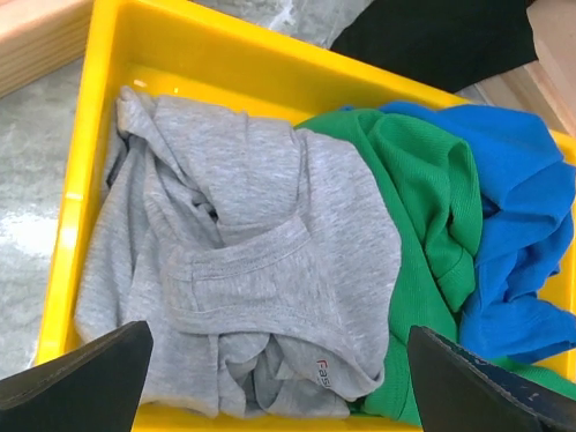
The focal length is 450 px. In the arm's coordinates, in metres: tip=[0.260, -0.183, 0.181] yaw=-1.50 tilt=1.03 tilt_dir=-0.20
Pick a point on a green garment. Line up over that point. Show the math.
Green garment: pixel (421, 166)
Spot straight below the gripper: (219, 329)
Gap right in the picture ≈ 0.115 m
Gap up in the picture ≈ 0.096 m
Picture right, in the arm's axes = (cos(yaw), sin(yaw)) = (cos(-1.50), sin(-1.50)) = (0.071, -0.997)
Picture up, in the arm's axes = (-sin(yaw), cos(yaw)) = (0.997, 0.071)
Move = gap right × picture right + gap up × picture up = 0.115 × (0.071, -0.997) + 0.096 × (0.997, 0.071) = (0.104, -0.108) m
Target = tip + move = (0.260, -0.183) + (0.104, -0.108) = (0.364, -0.291) m
Distance to move = √(0.104² + (-0.108)²) = 0.150 m
Lined up before the move (within 0.02 m)? 0.150 ≥ 0.02, so no
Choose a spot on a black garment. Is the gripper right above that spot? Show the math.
Black garment: pixel (448, 45)
Spot straight below the gripper: (219, 329)
Gap right in the picture ≈ 0.130 m
Gap up in the picture ≈ 0.172 m
Picture right, in the arm's axes = (cos(yaw), sin(yaw)) = (cos(-1.50), sin(-1.50)) = (0.071, -0.997)
Picture up, in the arm's axes = (-sin(yaw), cos(yaw)) = (0.997, 0.071)
Move = gap right × picture right + gap up × picture up = 0.130 × (0.071, -0.997) + 0.172 × (0.997, 0.071) = (0.181, -0.117) m
Target = tip + move = (0.260, -0.183) + (0.181, -0.117) = (0.441, -0.300) m
Distance to move = √(0.181² + (-0.117)²) = 0.216 m
Lined up (within 0.02 m)? 0.216 ≥ 0.02, so no
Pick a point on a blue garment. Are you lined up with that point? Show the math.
Blue garment: pixel (526, 181)
Spot straight below the gripper: (219, 329)
Gap right in the picture ≈ 0.191 m
Gap up in the picture ≈ 0.096 m
Picture right, in the arm's axes = (cos(yaw), sin(yaw)) = (cos(-1.50), sin(-1.50)) = (0.071, -0.997)
Picture up, in the arm's axes = (-sin(yaw), cos(yaw)) = (0.997, 0.071)
Move = gap right × picture right + gap up × picture up = 0.191 × (0.071, -0.997) + 0.096 × (0.997, 0.071) = (0.109, -0.184) m
Target = tip + move = (0.260, -0.183) + (0.109, -0.184) = (0.369, -0.367) m
Distance to move = √(0.109² + (-0.184)²) = 0.214 m
Lined up (within 0.02 m)? 0.214 ≥ 0.02, so no
